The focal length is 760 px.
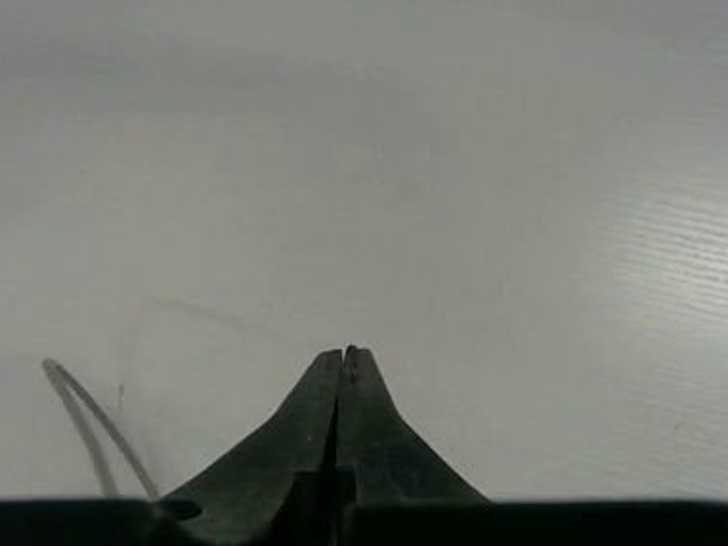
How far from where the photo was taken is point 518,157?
1.070 ft

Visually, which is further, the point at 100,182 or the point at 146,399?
the point at 100,182

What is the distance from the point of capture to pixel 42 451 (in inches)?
14.55

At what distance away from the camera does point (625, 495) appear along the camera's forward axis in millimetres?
284

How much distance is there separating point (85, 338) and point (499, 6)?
255mm

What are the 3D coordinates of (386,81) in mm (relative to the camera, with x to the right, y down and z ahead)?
(11, -90, 354)

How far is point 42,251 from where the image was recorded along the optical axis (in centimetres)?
39.6

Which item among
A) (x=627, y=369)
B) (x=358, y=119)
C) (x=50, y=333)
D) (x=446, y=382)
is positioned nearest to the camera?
(x=627, y=369)

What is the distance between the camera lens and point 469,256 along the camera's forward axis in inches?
12.73

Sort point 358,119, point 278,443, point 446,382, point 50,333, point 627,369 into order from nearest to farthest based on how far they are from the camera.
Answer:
1. point 278,443
2. point 627,369
3. point 446,382
4. point 358,119
5. point 50,333

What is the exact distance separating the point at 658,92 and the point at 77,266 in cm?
28.9

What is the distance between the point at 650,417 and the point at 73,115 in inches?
12.81

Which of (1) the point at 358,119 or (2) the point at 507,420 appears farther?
(1) the point at 358,119

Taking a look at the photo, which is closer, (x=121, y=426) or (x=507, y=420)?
(x=507, y=420)

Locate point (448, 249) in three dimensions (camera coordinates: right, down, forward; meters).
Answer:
(0.036, -0.010, 0.327)

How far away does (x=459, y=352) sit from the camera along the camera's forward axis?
0.316m

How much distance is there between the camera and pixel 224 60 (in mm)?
386

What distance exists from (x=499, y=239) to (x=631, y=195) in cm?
5.6

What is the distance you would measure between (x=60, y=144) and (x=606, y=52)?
0.283 metres

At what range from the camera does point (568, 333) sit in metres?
0.303

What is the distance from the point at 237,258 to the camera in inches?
14.10

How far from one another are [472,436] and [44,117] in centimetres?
28.8

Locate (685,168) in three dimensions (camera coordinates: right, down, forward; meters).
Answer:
(0.130, -0.042, 0.303)
